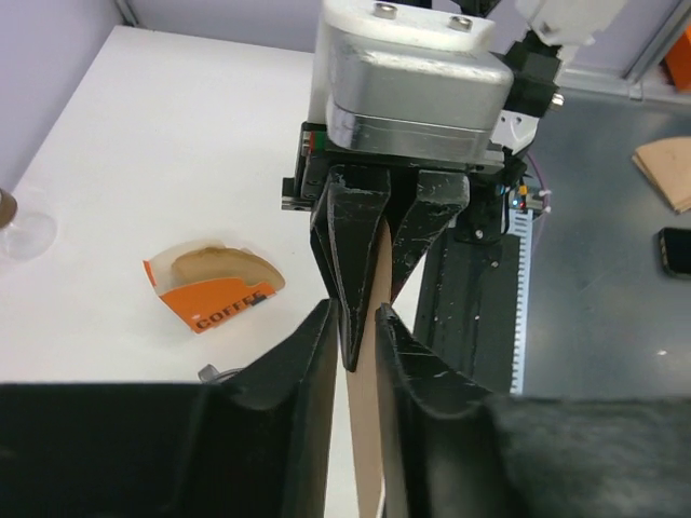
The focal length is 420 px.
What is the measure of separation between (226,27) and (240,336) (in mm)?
663

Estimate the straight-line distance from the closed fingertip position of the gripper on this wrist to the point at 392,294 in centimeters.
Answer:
5.4

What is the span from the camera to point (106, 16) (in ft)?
2.80

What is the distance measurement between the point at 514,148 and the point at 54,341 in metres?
0.69

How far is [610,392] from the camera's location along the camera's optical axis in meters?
0.56

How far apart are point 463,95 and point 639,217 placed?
0.71m

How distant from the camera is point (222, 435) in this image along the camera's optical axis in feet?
0.13

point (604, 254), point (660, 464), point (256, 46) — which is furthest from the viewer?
point (256, 46)

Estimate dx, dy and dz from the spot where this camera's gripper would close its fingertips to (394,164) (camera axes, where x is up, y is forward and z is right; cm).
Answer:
(5.5, 1.0, 1.5)

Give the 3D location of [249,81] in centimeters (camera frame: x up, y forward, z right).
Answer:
(34.1, 80.2, -19.3)

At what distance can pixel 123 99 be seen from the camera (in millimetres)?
791

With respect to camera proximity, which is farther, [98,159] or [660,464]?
[98,159]

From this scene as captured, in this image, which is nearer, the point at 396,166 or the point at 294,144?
the point at 396,166

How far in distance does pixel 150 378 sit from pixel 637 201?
2.604 feet

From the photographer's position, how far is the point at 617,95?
76.6 centimetres

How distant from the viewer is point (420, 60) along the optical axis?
0.332 ft

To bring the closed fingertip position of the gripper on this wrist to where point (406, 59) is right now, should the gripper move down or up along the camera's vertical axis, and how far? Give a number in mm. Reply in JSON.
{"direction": "up", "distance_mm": 67}

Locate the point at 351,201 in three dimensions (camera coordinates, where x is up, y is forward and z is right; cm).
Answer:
(2.2, 15.9, 0.0)

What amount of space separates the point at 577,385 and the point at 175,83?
2.805ft

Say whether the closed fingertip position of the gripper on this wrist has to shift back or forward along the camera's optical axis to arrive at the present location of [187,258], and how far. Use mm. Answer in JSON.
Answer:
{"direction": "forward", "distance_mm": 398}

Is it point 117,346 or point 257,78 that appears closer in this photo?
point 117,346

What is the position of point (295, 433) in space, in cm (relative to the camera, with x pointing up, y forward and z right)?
(-2.4, 5.7, -0.8)

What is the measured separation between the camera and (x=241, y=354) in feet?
1.96

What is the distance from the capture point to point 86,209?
69.6 cm

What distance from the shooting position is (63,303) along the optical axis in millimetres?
632

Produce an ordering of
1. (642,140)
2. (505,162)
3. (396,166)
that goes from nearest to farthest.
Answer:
(396,166) → (505,162) → (642,140)

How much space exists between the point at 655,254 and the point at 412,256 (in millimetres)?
628
